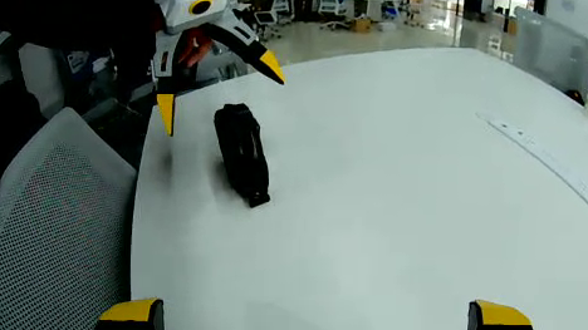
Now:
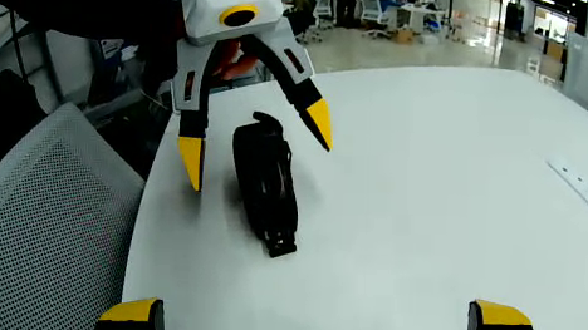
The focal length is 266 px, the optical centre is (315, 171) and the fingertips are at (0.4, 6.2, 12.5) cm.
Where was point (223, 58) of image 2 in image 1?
[185, 48]
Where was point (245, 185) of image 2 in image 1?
[225, 150]
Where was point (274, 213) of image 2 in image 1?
[249, 173]
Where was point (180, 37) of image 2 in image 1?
[158, 29]
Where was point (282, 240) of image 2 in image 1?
[258, 192]
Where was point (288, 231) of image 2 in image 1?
[262, 187]
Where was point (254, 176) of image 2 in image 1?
[233, 142]
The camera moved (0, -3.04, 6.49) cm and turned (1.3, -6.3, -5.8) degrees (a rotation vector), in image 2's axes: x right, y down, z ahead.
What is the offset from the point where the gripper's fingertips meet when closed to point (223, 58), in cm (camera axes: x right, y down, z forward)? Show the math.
Match in image 1: (185, 48)
Lens distortion: too large to triangulate
Depth by eye: about 22.6 cm
Right of the camera: about -8.8 cm
Down from the camera: about -10.8 cm
Offset = (right, down, depth) - fingertips = (-8.8, -10.8, 22.6) - (0.4, 6.2, 12.5) = (-9.2, -17.0, 10.1) cm
Would the fingertips close on that exact spot? no
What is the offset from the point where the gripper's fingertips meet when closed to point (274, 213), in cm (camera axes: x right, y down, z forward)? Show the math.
Match in image 1: (249, 173)
Lens distortion: small
Without the rotation = (249, 173) rotated by (-1.3, 6.3, 5.8) degrees = (279, 174)
Disparity in y = 174 - 213 = -39 px
Pixels from centre = 174 - 171 = 3 px
Depth = (focal length * move down - pixels from centre * move ahead) / disparity = (266 * (-3.04) - 3 * 6.49) / (-39) = (-808.64 - 19.47) / (-39) = -828.11 / (-39) = 21.2 cm
Right of the camera = (x - centre x) * depth / focal length = (274 - 315) * 21.2 / 266 = -3.3 cm
Down from the camera = (y - centre y) * depth / focal length = (213 - 171) * 21.2 / 266 = 3.3 cm
Offset = (right, down, depth) - fingertips = (-3.3, 3.3, 21.2) - (0.4, 6.2, 12.5) = (-3.7, -2.9, 8.7) cm
Would the fingertips close on that exact spot? no
